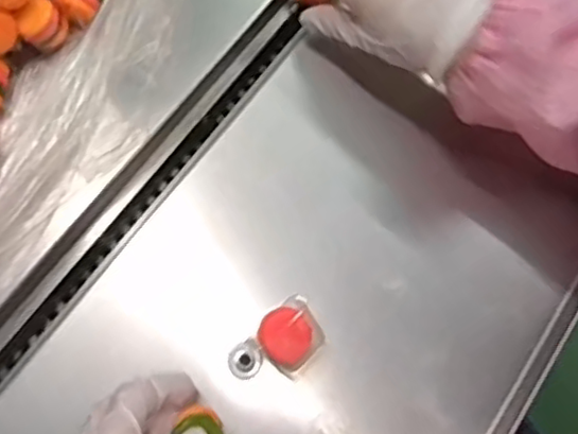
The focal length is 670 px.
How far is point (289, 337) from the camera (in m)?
0.374
